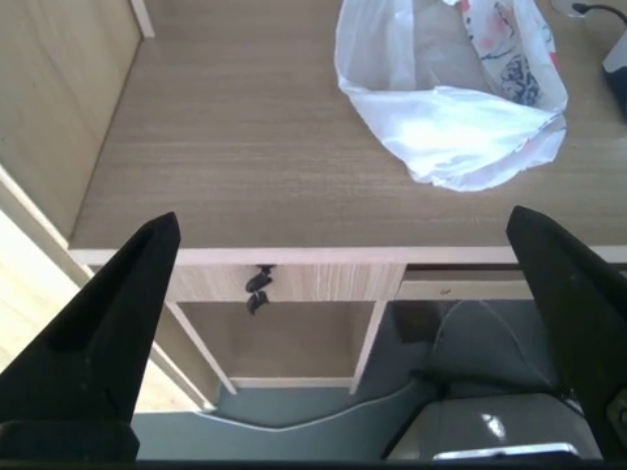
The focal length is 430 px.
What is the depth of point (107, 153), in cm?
44.0
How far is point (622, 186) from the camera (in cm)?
42.1
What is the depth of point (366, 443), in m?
0.936
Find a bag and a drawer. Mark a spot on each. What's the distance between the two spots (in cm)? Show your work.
Bag: at (463, 135), depth: about 37.3 cm
Drawer: at (306, 282), depth: about 46.3 cm
Gap in the image plane: about 19.1 cm
Depth gap = 46.3 - 37.3 = 9.0 cm
Distance = sqrt(gap in the image plane^2 + depth gap^2) = sqrt(19.1^2 + 9.0^2) = 21.1 cm
